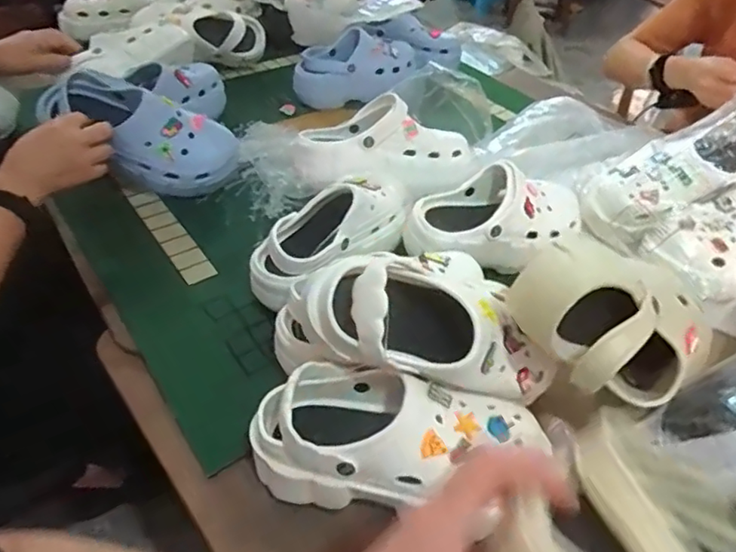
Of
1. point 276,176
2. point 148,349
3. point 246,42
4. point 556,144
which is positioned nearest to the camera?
point 148,349

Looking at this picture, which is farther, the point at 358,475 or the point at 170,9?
the point at 170,9

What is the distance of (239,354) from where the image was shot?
25.64 inches

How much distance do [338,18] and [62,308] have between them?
30.79 inches

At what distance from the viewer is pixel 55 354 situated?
2.327ft

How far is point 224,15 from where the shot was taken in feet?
3.48

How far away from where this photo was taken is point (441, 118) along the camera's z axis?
886 millimetres

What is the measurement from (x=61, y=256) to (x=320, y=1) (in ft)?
2.62

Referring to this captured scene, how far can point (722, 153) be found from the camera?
752 mm

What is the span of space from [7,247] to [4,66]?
38.5 cm

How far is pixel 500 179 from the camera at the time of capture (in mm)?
743

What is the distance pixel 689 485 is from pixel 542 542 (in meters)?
0.09

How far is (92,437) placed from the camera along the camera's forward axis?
0.77 metres

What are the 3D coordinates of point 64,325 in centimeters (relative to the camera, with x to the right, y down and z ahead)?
(-36.7, 5.9, 70.1)

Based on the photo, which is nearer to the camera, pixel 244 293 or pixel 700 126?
pixel 244 293

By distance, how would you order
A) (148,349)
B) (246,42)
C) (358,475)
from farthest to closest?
(246,42), (148,349), (358,475)

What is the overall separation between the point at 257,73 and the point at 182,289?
24.07 inches

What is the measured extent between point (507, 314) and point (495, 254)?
0.548 feet

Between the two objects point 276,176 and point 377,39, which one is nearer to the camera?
point 276,176

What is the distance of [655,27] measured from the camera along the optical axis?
3.287ft

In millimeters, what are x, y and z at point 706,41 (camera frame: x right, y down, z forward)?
(581, -402, 980)

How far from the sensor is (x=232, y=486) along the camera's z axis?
1.792 feet

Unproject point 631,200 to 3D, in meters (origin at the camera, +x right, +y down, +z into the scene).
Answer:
(0.352, -0.102, 0.768)
